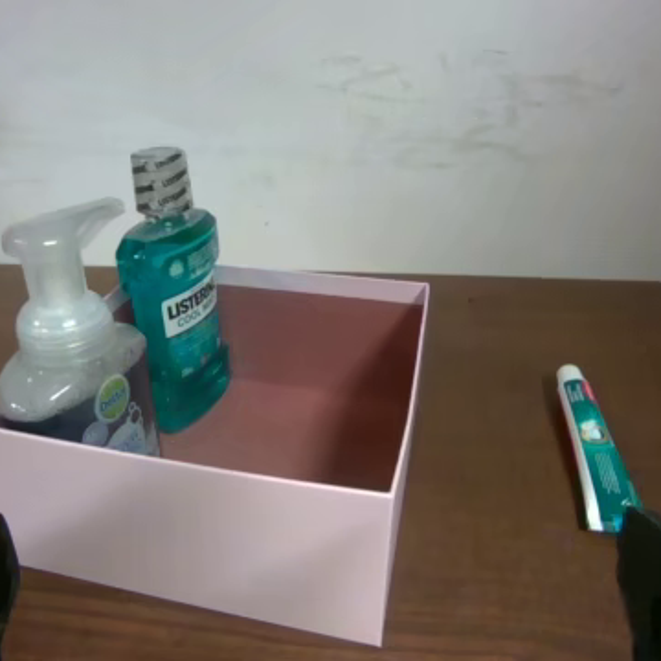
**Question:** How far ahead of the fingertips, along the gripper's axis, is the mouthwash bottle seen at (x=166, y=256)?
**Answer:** 9.8 inches

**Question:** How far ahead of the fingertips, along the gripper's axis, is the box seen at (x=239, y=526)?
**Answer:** 4.5 inches

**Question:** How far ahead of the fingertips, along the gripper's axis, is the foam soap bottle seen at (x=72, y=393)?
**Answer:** 6.1 inches

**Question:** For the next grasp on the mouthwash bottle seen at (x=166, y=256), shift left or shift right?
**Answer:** left

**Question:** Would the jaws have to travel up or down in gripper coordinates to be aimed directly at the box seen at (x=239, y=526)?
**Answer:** down

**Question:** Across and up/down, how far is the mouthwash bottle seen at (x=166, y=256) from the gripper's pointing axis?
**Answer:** left by 3.1 inches and down by 1.2 inches

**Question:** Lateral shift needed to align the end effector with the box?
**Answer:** left by 1.0 inches

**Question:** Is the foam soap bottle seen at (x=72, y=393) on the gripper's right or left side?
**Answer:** left

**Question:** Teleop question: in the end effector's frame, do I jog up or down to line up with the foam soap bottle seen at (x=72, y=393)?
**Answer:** down

